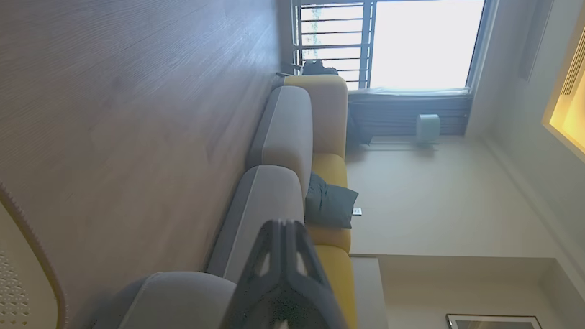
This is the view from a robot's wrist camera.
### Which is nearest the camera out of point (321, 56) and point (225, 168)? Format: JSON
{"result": "point (225, 168)"}

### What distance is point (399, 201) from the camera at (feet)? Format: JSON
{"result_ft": 9.3}

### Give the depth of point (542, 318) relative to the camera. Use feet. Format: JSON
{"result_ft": 7.1}

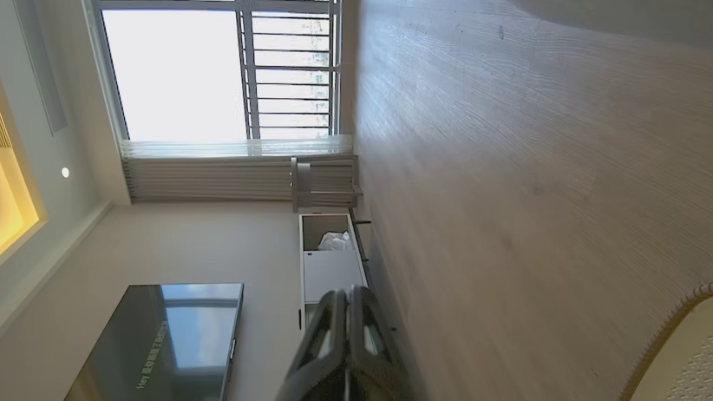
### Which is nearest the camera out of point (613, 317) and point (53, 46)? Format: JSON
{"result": "point (613, 317)"}

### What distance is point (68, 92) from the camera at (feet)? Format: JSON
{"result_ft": 10.3}

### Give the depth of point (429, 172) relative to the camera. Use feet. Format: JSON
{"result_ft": 5.2}

